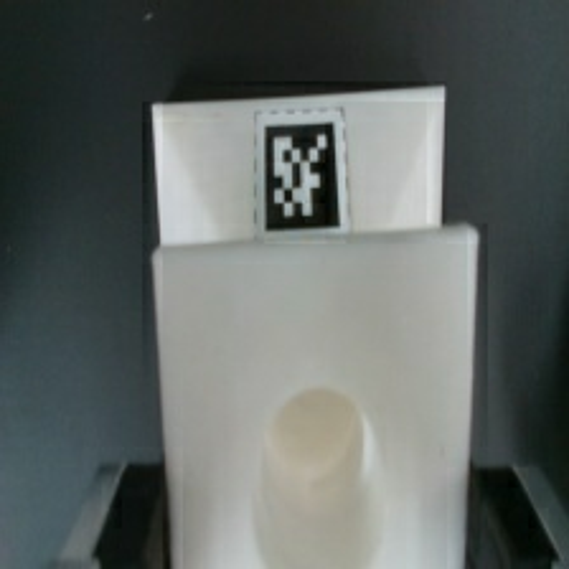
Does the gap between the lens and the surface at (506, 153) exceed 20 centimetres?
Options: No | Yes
No
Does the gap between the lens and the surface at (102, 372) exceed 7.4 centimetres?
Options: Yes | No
Yes
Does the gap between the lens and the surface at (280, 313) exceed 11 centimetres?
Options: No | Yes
No
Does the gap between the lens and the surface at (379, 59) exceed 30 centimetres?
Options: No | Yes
No
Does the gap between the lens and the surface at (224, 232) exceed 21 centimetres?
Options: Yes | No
No
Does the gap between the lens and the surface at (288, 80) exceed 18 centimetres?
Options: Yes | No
No
